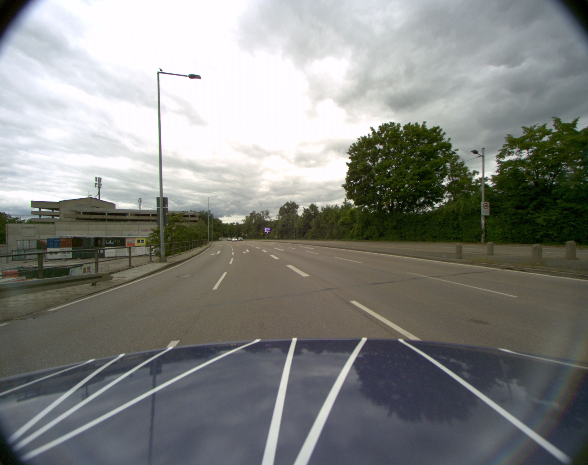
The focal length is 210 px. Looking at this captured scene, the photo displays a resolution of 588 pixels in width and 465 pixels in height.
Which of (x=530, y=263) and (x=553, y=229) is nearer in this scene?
(x=530, y=263)

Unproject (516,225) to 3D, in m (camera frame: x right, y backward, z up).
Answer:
(17.71, -16.54, 0.74)

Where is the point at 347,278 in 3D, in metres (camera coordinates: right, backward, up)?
(1.89, -7.46, -1.55)

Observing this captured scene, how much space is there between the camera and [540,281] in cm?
610

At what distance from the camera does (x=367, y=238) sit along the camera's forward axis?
34.4 m

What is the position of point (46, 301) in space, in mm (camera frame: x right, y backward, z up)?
(-6692, -5566, -1799)

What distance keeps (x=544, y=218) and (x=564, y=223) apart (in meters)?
0.95

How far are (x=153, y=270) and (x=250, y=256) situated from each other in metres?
7.10

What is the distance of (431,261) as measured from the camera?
1050cm

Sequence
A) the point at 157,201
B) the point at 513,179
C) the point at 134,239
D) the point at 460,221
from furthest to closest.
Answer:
the point at 134,239 → the point at 460,221 → the point at 513,179 → the point at 157,201

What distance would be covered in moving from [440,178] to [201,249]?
93.8 feet

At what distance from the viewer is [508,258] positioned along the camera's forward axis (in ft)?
33.0

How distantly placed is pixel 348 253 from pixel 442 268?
7.54 metres

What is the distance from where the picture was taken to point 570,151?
14082 millimetres

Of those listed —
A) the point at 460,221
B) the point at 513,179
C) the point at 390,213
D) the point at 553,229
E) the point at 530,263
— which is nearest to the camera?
the point at 530,263

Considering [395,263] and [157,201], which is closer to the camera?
[395,263]

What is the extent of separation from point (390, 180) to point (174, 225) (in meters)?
28.0

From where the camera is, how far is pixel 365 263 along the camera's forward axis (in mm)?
10919

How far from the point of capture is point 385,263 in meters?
10.7

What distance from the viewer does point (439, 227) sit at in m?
22.3

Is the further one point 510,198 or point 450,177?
point 450,177

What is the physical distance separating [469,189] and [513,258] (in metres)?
16.0

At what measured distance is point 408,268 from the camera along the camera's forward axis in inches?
345
